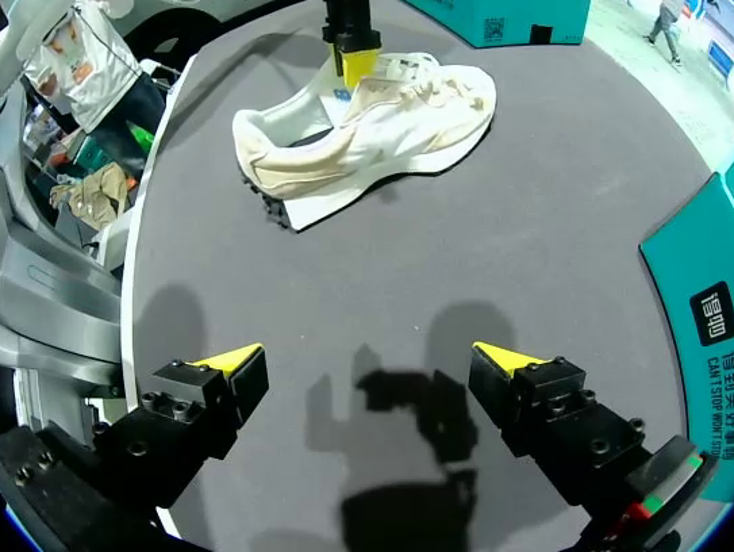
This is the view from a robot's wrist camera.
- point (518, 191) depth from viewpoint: 253 mm
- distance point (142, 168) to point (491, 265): 1255 mm
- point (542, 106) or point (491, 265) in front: point (491, 265)
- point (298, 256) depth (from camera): 273 mm
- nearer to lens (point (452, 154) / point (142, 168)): point (452, 154)
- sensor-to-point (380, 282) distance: 250 mm
